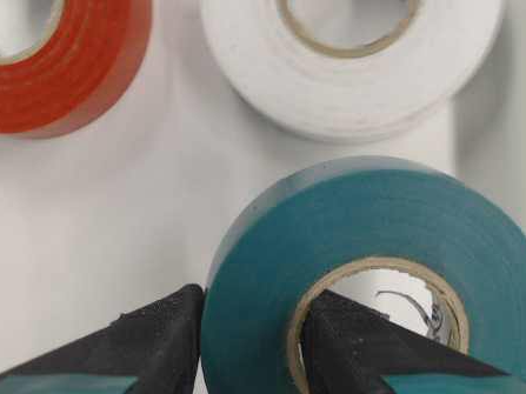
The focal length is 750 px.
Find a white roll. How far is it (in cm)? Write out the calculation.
Position in the image: (363, 93)
Edge pixels: (222, 71), (474, 71)
Size in pixels = 474 - 222 = 252 px
Physical size ~ 6.3 cm
Depth = focal length * physical size / size in pixels = 750 * 6.3 / 252 = 18.8 cm
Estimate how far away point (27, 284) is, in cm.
22.7
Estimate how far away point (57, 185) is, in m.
0.223
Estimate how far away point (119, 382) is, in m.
0.104
